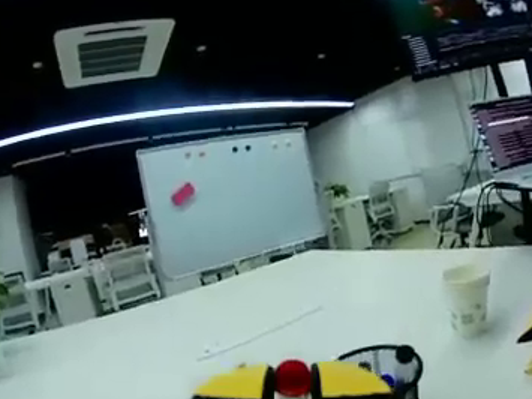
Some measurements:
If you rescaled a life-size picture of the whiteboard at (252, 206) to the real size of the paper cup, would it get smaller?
yes
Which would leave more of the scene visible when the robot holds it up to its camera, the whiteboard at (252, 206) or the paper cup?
the paper cup
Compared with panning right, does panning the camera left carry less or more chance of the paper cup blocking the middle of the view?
less
